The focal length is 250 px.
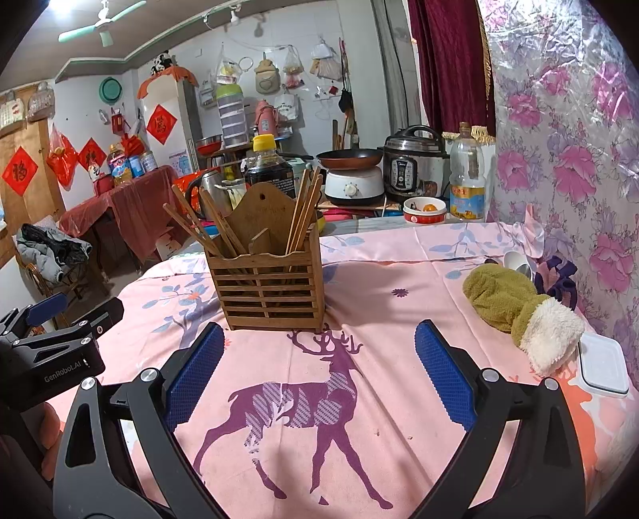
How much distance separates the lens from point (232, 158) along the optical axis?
6.544ft

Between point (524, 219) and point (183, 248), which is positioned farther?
point (183, 248)

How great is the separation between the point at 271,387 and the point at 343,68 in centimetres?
242.2

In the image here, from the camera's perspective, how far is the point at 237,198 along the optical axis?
3.155 ft

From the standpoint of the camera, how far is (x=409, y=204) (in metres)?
0.644

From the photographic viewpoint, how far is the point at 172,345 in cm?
30.7

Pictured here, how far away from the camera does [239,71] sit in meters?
1.851

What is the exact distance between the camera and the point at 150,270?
589mm

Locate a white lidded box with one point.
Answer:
(603, 365)

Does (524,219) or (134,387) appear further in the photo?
(524,219)

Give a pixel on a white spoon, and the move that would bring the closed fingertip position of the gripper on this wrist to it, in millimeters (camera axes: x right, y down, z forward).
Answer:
[517,262], offset (361, -24, 214)

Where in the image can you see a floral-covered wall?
[559, 140]

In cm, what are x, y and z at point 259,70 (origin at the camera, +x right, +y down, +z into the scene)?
(-58.1, -178.4, 182.0)

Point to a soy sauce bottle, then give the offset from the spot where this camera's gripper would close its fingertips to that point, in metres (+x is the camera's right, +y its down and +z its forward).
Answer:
(270, 168), offset (-0.071, -0.158, 0.195)

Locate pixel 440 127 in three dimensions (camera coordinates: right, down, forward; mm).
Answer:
(497, -528, 831)

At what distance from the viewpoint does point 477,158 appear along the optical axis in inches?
21.21

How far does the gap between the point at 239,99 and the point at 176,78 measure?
0.775m

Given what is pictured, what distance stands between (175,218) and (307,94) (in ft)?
7.447

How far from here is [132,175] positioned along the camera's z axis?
141.4cm

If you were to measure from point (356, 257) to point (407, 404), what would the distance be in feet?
1.081

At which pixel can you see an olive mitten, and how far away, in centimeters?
(515, 304), 22.3 centimeters

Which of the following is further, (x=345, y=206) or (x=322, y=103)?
(x=322, y=103)
